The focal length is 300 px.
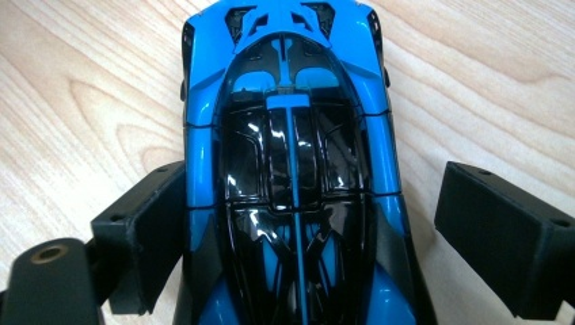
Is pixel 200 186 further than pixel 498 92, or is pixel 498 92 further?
pixel 498 92

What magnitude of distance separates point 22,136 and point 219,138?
0.307 feet

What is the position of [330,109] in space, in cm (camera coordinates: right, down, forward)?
(1.2, -1.4, 7.9)

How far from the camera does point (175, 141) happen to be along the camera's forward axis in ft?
0.374

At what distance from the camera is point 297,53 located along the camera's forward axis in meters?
0.082

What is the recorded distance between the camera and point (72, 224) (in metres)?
0.106

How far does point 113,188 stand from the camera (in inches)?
4.31

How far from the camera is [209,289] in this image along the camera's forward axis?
68 mm

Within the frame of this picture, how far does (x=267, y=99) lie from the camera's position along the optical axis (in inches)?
3.10

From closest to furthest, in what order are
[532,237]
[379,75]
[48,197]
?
1. [532,237]
2. [379,75]
3. [48,197]

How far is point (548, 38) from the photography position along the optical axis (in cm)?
12.3

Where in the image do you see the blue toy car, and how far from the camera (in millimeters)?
(292, 168), 74 millimeters

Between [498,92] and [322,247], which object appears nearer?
[322,247]

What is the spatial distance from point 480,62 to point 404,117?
0.042m

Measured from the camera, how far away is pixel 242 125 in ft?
0.258

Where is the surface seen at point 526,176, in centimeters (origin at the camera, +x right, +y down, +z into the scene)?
(8.9, 0.5, 10.8)

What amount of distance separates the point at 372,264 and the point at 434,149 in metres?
0.061

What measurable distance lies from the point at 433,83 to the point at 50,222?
15.5 cm
